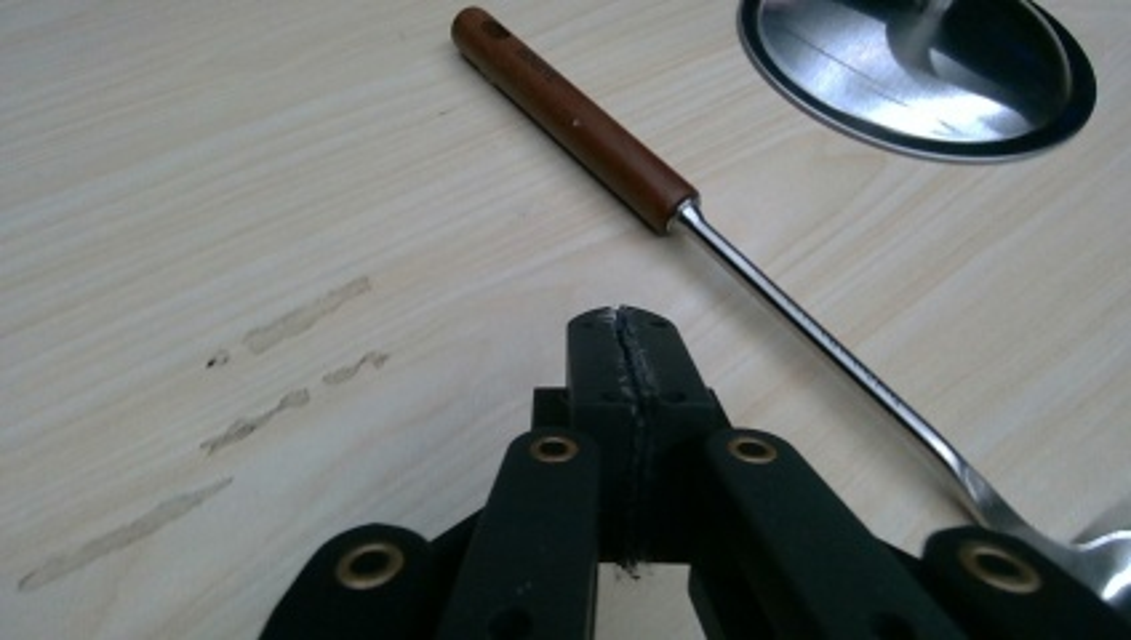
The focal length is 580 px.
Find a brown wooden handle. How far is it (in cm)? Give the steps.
Position in the image: (638, 177)
Edges: (552, 133), (585, 98)
Apparent size = √((585 - 552)² + (133 - 98)²) = 48 px
True size ≈ 1.6 cm
Distance from the camera = focal length × true size / apparent size = 580 × 1.6 / 48 = 19.3 cm
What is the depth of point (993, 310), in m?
0.181
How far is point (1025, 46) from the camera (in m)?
0.247
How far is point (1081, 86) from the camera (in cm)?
23.7
